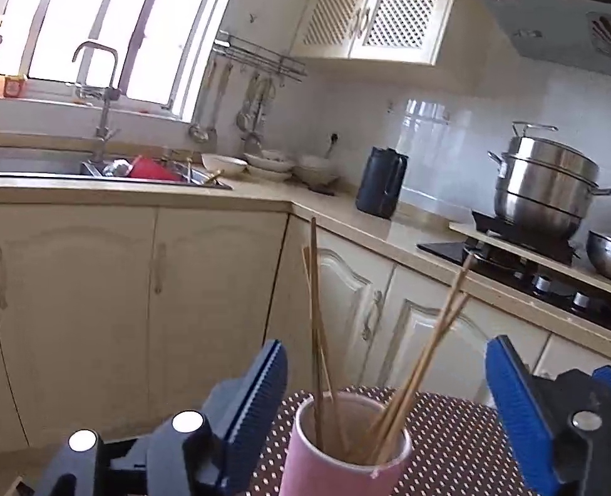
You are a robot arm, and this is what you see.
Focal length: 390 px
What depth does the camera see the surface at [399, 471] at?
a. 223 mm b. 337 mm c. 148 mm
a. 223 mm

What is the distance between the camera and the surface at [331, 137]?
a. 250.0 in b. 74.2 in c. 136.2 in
b. 74.2 in

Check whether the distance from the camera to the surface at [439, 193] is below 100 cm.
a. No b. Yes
a. No

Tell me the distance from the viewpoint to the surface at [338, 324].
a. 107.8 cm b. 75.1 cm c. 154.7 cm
a. 107.8 cm

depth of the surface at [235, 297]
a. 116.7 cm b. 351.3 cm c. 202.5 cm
a. 116.7 cm

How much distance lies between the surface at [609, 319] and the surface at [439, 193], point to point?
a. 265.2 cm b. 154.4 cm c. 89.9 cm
c. 89.9 cm

